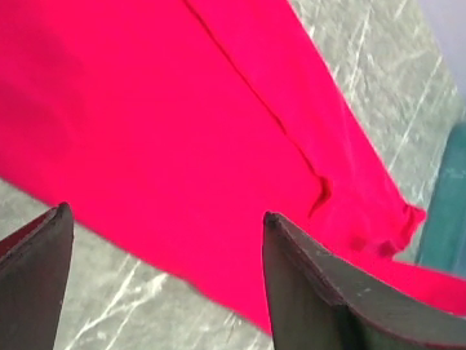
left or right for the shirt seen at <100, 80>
Left.

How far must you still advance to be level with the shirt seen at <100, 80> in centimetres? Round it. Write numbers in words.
Sixteen centimetres.

